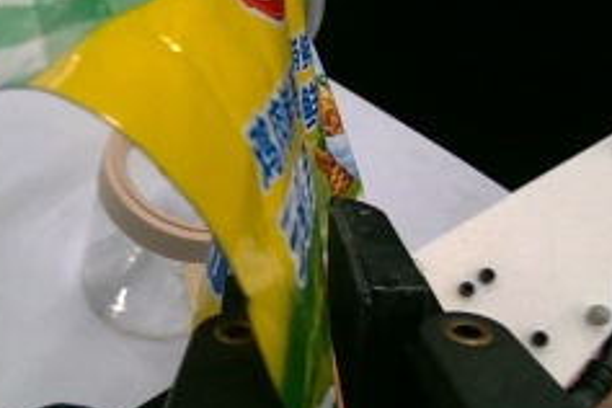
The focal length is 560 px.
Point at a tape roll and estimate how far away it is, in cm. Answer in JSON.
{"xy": [171, 236], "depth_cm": 22.5}
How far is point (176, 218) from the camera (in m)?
0.229
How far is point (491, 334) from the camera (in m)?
0.073
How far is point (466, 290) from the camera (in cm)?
16.6
